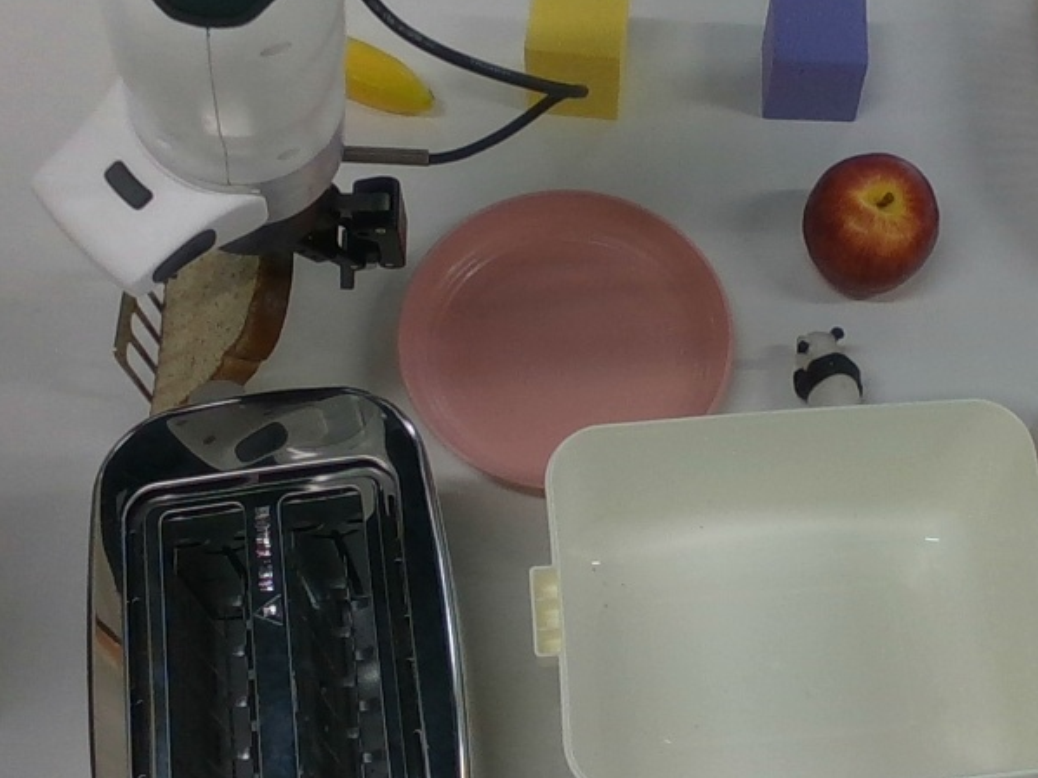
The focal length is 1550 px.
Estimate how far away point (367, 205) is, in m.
0.756
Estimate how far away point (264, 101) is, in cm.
55.8
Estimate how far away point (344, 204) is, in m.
0.755
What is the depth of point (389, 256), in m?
0.797
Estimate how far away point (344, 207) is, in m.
0.755
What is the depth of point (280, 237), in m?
0.709
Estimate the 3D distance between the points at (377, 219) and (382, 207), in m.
0.007
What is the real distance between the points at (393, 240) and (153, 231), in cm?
16.3
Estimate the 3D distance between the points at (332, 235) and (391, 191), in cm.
4.5
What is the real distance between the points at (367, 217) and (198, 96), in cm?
21.8
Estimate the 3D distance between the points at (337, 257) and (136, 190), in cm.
16.3
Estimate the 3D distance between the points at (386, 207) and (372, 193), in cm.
1.0
